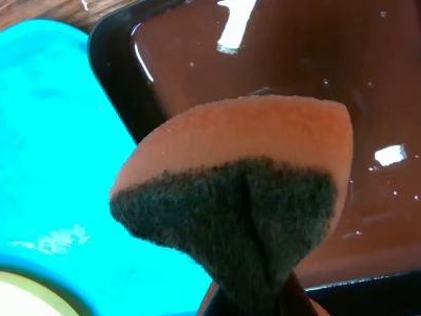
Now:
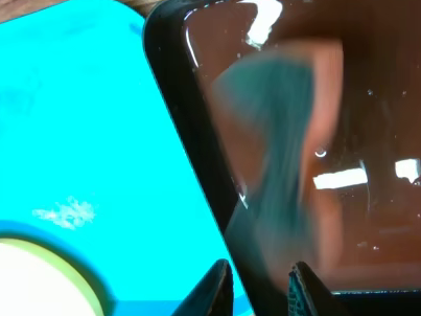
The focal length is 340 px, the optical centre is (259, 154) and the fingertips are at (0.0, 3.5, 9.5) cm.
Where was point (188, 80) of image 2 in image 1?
[145, 94]
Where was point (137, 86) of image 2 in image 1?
[94, 105]
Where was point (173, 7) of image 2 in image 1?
[117, 22]
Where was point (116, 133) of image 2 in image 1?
[81, 155]
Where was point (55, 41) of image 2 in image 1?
[6, 69]
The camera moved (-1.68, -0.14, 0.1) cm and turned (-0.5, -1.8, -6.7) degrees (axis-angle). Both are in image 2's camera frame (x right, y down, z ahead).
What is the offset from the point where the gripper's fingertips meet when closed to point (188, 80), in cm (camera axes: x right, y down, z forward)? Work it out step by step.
Match in image 1: (145, 94)
Lens distortion: small
With the camera's turn undone = (145, 94) rotated by (0.5, 1.8, 6.7) degrees = (164, 79)
Parallax in x = 164 − 188 = -24 px
Pixels from centre = 164 − 259 = -95 px
Depth = (focal length × move right − pixels from centre × move ahead) / parallax = (340 × (-1.68) − (-95) × 0.1) / (-24) = (-571.2 − (-9.5)) / (-24) = -561.7 / (-24) = 23.4 cm
Right of the camera = (x − centre x) × depth / focal length = (188 − 259) × 23.4 / 340 = -4.9 cm
Down from the camera = (y − centre y) × depth / focal length = (80 − 154) × 23.4 / 340 = -5.1 cm
From the fingertips = (right, down, depth) − fingertips = (-4.9, -5.1, 23.4) − (0.0, 3.5, 9.5) = (-4.9, -8.6, 13.9) cm
If I closed now, would that point be between the fingertips? no
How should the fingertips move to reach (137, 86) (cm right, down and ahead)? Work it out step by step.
Match in image 1: (94, 105)
Lens distortion: small
With the camera's turn undone = (94, 105) rotated by (0.5, 1.8, 6.7) degrees = (114, 85)
Parallax in x = 114 − 137 = -23 px
Pixels from centre = 114 − 259 = -145 px
Depth = (focal length × move right − pixels from centre × move ahead) / parallax = (340 × (-1.68) − (-145) × 0.1) / (-23) = (-571.2 − (-14.5)) / (-23) = -556.7 / (-23) = 24.2 cm
Right of the camera = (x − centre x) × depth / focal length = (137 − 259) × 24.2 / 340 = -8.7 cm
Down from the camera = (y − centre y) × depth / focal length = (86 − 154) × 24.2 / 340 = -4.8 cm
From the fingertips = (right, down, depth) − fingertips = (-8.7, -4.8, 24.2) − (0.0, 3.5, 9.5) = (-8.7, -8.3, 14.7) cm
If I closed now, would that point be between the fingertips? no
